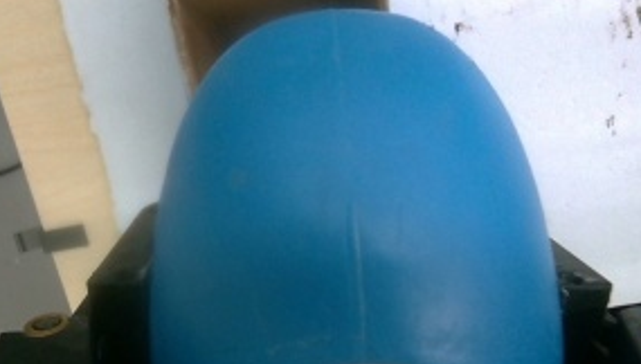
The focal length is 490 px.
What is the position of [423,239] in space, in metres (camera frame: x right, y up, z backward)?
(0.013, -0.008, -0.065)

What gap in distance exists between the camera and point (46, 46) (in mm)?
401

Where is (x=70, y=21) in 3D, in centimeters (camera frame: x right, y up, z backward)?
(-20.2, 13.0, -38.6)

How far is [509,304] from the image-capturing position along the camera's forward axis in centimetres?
6.7

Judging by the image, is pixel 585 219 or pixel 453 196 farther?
pixel 585 219

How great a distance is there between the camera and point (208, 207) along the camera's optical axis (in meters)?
0.069

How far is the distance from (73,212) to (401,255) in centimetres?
43.6

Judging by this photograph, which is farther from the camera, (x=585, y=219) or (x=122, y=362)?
(x=585, y=219)

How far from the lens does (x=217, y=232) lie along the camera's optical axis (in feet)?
0.220

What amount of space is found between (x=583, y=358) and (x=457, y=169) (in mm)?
40

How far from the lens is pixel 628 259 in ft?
1.426

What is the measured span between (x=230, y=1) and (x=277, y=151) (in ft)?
0.713

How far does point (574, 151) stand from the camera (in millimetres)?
416

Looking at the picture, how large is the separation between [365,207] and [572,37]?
15.73 inches

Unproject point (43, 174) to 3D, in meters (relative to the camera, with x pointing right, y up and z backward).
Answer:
(-0.250, 0.008, -0.421)

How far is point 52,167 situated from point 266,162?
422mm

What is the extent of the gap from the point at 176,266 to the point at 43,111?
0.414m

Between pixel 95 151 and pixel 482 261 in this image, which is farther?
pixel 95 151

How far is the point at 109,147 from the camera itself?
40.5 centimetres

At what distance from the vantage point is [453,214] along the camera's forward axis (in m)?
0.067

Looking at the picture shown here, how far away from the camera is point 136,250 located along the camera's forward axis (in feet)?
0.272
